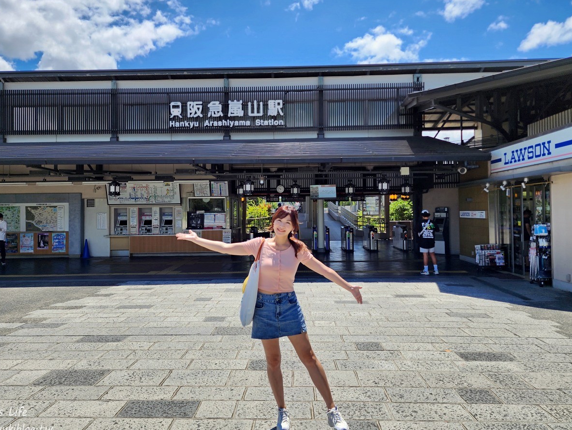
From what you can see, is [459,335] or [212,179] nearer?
[459,335]

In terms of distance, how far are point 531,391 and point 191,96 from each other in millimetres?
13254

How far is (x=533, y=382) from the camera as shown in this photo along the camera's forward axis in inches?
150

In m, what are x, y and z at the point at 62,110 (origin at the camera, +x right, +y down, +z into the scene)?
(-8.60, -4.03, 13.64)

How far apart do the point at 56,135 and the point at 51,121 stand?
61 centimetres

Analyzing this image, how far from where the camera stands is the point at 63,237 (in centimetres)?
1423

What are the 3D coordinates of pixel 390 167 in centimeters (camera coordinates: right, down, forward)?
(415, -188, 1448)

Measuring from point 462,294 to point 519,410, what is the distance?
4913 millimetres

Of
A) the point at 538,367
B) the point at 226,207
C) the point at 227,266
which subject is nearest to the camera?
the point at 538,367

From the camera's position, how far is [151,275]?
10.4m

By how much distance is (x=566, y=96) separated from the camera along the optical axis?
12.0 meters

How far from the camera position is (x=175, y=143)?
12938 mm

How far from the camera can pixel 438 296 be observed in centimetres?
769

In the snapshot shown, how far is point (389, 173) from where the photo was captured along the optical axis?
11943mm

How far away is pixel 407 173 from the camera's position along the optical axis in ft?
37.8

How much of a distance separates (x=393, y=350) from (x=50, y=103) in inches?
593

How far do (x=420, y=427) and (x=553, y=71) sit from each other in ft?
31.8

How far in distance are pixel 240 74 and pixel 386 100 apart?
5.62 metres

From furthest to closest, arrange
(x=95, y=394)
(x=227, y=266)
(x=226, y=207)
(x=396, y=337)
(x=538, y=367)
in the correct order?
(x=226, y=207) > (x=227, y=266) > (x=396, y=337) > (x=538, y=367) > (x=95, y=394)

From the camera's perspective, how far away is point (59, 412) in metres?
3.20

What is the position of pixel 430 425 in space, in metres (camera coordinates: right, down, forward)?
(1.20, 1.74, 3.06)

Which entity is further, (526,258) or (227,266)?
(227,266)
